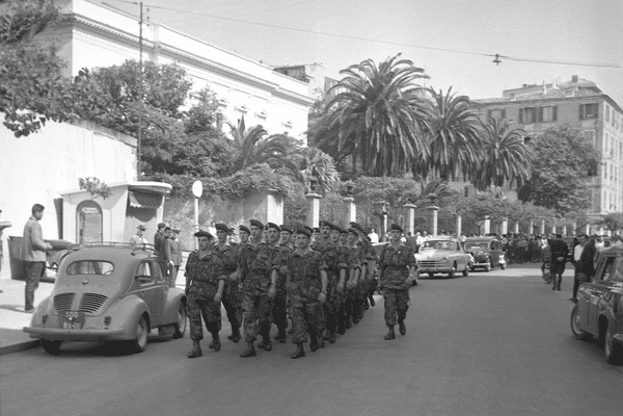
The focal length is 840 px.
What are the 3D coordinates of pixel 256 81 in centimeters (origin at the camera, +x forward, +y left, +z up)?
(6172, 399, 923)

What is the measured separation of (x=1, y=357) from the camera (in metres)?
11.8

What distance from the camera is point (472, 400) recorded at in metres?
8.87

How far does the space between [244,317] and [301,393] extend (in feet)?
10.9

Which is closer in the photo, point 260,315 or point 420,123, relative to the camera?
point 260,315

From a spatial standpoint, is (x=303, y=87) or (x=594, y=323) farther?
(x=303, y=87)

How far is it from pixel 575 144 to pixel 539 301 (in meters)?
56.4

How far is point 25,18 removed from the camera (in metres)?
16.0

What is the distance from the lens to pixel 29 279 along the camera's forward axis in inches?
615

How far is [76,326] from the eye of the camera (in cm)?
1181

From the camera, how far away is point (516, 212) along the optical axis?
208 feet

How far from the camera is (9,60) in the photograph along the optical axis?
49.3 feet

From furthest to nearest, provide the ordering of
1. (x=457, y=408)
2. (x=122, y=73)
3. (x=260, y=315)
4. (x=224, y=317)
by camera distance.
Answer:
(x=122, y=73) > (x=224, y=317) > (x=260, y=315) > (x=457, y=408)

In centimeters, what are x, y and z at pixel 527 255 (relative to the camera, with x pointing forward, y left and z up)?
(5381, -1382, -301)

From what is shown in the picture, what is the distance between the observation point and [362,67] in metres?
49.9

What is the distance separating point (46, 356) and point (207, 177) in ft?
88.0

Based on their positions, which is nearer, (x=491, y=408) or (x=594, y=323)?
(x=491, y=408)

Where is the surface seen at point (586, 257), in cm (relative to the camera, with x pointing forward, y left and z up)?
(2008, -654, -117)

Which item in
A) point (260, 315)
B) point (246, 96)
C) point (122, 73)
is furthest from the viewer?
point (246, 96)

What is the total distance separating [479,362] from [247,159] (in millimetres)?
33640

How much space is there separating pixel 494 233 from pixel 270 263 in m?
48.2

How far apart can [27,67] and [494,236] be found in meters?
38.3

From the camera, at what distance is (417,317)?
1769cm
